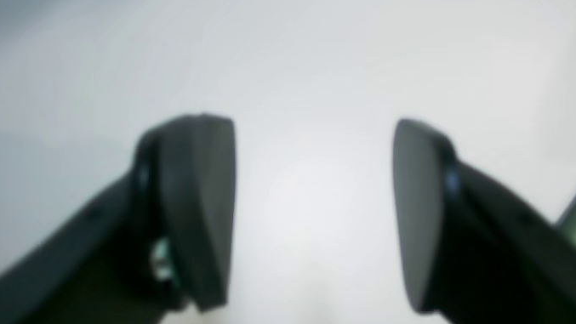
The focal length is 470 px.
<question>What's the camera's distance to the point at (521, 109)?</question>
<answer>0.25 m.</answer>
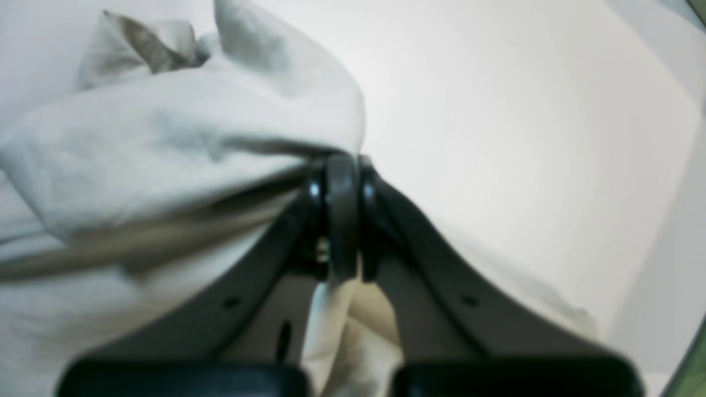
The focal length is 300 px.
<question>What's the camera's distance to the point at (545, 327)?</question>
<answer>0.05 m.</answer>
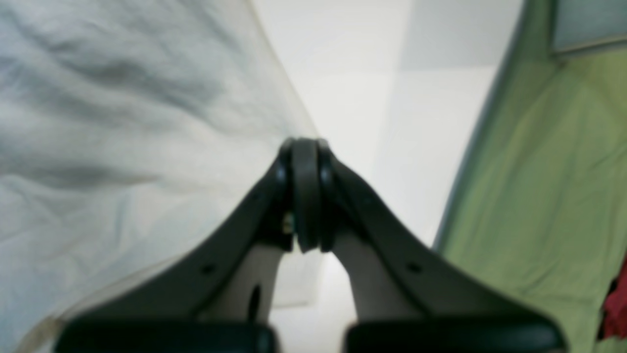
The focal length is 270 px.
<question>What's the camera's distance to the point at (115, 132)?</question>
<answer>0.18 m.</answer>
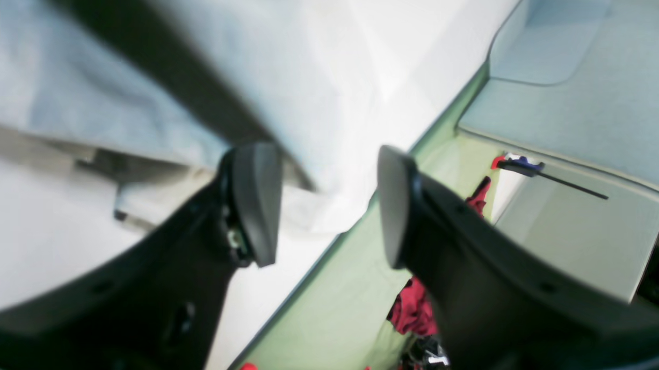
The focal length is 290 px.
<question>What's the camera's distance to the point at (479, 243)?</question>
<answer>0.07 m.</answer>
